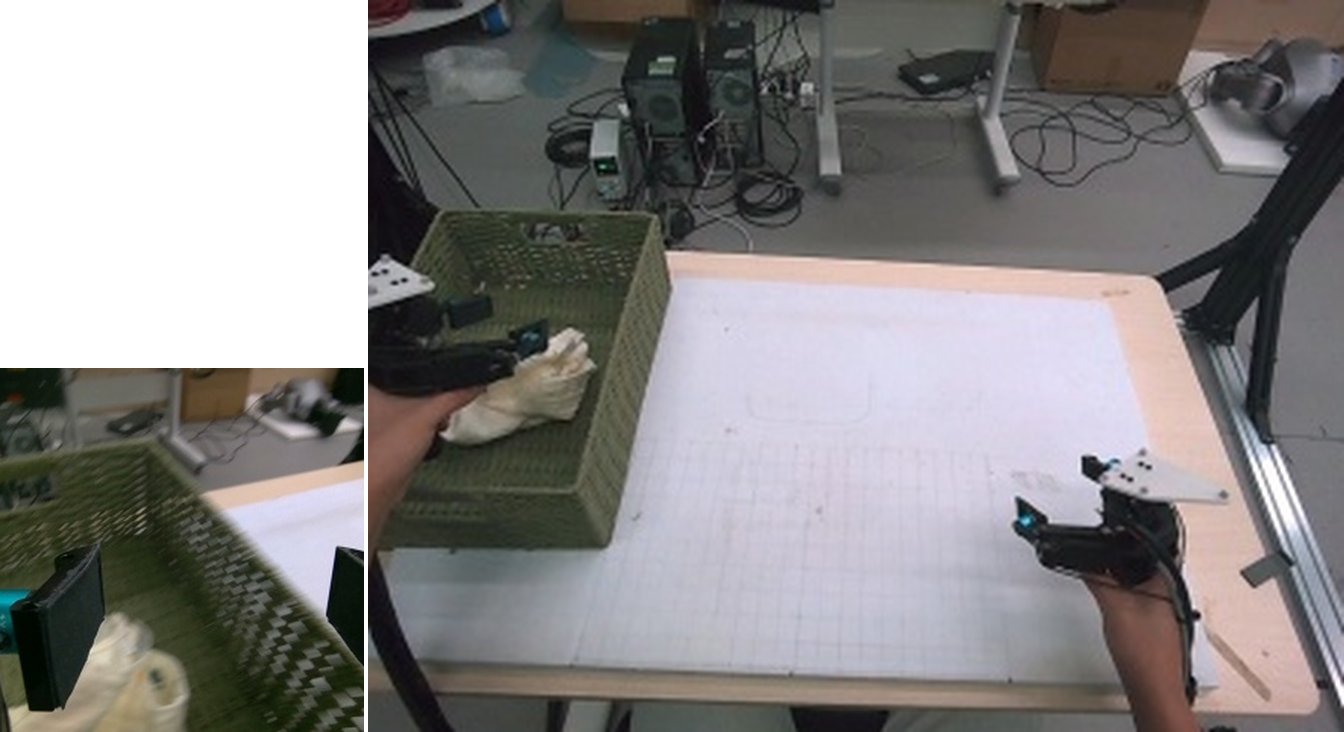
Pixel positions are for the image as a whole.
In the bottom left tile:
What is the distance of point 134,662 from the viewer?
0.245 meters

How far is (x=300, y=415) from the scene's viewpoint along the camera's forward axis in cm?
234.3

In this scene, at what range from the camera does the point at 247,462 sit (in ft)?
6.398

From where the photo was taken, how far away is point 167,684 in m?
0.244

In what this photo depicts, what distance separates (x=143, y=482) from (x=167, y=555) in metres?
0.078

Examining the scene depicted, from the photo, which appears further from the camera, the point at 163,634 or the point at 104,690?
the point at 163,634

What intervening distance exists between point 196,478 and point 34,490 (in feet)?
2.671

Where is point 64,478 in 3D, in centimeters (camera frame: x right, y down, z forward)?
(-10.5, -6.4, 29.2)

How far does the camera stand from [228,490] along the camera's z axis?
51.8 cm

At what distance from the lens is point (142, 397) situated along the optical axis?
1.762 m

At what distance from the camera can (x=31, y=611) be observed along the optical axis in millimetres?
64

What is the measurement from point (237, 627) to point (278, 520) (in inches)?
9.13

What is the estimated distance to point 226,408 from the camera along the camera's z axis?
2.396 metres

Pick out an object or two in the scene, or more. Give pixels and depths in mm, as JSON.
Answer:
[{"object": "cloth", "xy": [123, 679], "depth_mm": 233}, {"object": "basket wall", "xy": [203, 588], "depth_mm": 279}]

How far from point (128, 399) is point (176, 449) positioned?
0.378 meters

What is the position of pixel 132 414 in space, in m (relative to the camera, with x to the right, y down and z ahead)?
(-0.349, -0.967, 2.330)

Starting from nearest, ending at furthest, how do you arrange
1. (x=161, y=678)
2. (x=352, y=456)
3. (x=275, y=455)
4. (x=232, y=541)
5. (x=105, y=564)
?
(x=232, y=541) < (x=161, y=678) < (x=105, y=564) < (x=352, y=456) < (x=275, y=455)

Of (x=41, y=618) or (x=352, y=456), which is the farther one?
(x=352, y=456)
